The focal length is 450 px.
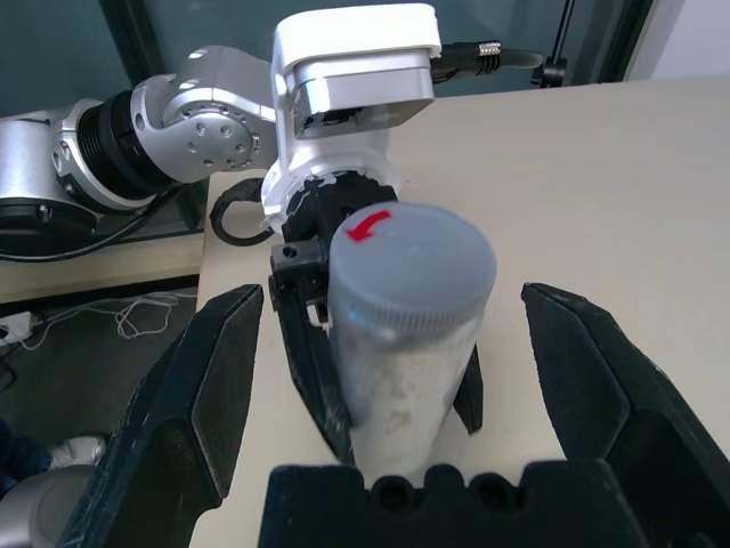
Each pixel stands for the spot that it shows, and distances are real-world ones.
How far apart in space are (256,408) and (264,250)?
0.583 feet

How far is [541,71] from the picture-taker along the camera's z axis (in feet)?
2.549

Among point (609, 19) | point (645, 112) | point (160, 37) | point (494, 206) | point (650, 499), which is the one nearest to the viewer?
point (650, 499)

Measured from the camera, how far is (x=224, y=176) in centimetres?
55.3

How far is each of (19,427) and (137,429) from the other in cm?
122.0

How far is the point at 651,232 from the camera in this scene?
1.513 ft

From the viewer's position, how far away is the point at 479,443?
304mm

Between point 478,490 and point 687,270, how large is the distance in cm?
46.7

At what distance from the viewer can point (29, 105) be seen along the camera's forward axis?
104.9cm

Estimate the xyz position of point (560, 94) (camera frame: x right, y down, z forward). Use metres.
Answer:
(0.328, -0.287, 0.721)

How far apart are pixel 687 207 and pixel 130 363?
1168mm

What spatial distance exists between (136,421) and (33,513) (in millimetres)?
422

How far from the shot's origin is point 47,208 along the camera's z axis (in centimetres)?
29.8

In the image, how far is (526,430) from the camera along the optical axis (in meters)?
0.310

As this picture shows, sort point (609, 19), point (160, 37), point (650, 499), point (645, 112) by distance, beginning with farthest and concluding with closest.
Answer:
1. point (609, 19)
2. point (160, 37)
3. point (645, 112)
4. point (650, 499)

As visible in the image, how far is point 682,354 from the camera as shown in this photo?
35.2 cm

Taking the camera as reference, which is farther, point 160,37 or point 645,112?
point 160,37

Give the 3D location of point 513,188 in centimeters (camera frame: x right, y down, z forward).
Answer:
(18.4, -9.7, 52.6)

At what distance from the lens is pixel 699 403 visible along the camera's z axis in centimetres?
32.1

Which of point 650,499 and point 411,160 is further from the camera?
point 411,160

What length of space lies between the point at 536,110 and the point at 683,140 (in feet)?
0.651

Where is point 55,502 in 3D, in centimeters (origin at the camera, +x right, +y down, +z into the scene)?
(-26.7, 20.4, 39.3)

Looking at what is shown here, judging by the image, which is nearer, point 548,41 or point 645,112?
point 645,112
